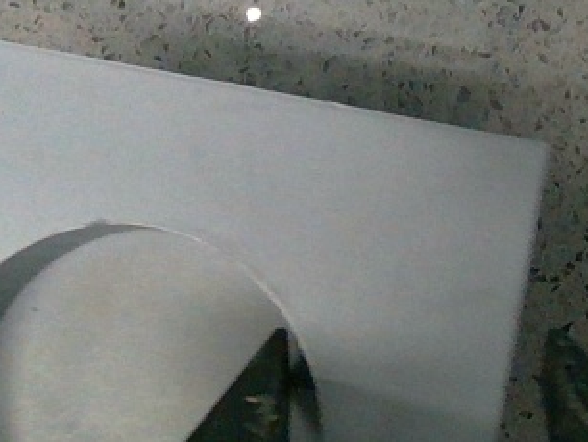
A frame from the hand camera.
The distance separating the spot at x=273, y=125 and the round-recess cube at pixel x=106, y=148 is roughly 2.2 centimetres.
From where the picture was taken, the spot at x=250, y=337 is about 10.1 centimetres away.
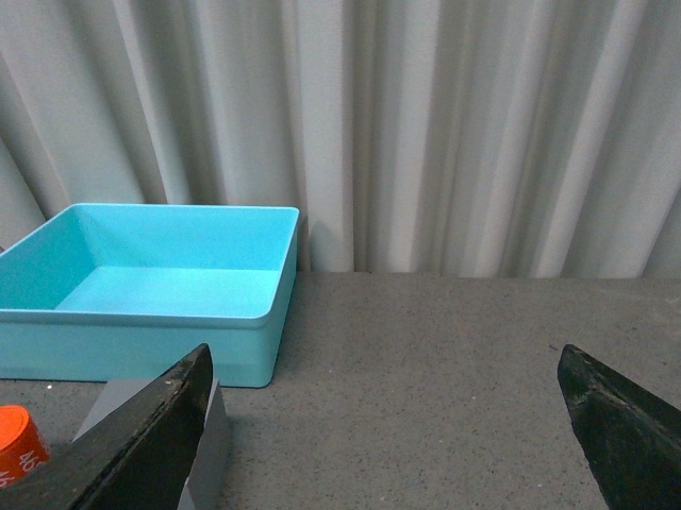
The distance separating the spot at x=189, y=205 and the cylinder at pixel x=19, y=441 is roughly 35.4 centimetres.
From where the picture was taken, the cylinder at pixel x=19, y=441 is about 29.1 centimetres away.
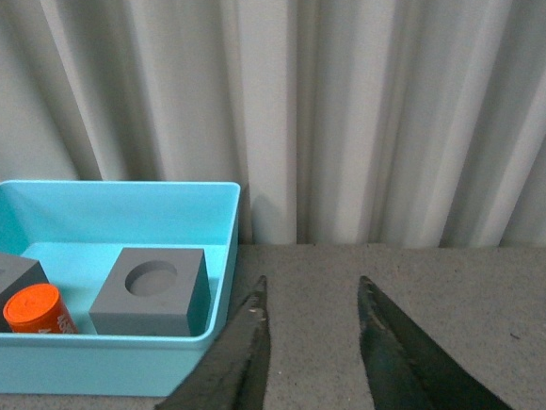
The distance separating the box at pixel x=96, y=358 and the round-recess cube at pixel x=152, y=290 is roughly 8.0 centimetres.
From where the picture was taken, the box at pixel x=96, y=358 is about 30.9 centimetres away.
